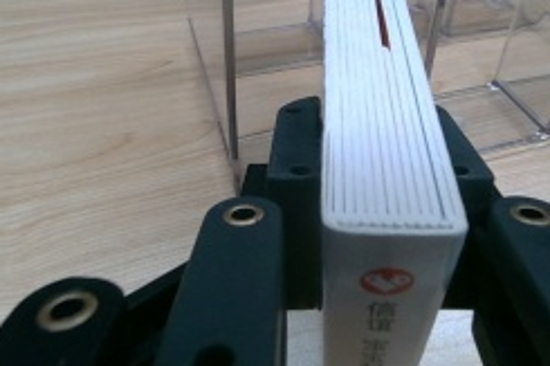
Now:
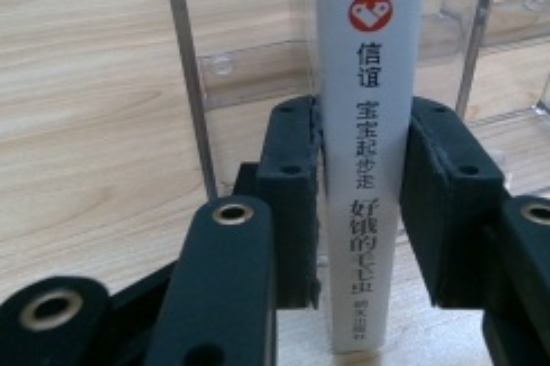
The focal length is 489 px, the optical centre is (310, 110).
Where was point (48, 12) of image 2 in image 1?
out of view
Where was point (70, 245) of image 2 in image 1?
[100, 175]
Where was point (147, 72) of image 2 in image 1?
[158, 44]
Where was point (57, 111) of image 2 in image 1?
[80, 72]
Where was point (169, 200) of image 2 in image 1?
[182, 144]
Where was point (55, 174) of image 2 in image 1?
[82, 121]
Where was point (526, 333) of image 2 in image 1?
on the gripper
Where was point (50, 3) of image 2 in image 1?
out of view
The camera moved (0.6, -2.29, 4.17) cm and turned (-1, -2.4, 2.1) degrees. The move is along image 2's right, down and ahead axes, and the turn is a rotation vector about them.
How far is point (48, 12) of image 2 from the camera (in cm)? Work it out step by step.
Match in image 1: out of view, so can't triangulate
Depth ≈ 32.0 cm
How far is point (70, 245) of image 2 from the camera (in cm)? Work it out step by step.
Match in image 1: (100, 175)
Lens distortion: small
Corrected for the turn = (100, 175) rotated by (1, 2.4, -2.1) degrees = (127, 172)
Parallax in y = 172 − 245 = -73 px
Pixels from centre = 172 − 110 = 62 px
Depth = (focal length × move down − pixels from centre × move ahead) / parallax = (489 × (-2.29) − 62 × 4.17) / (-73) = (-1119.81 − 258.54) / (-73) = -1378.35 / (-73) = 18.9 cm
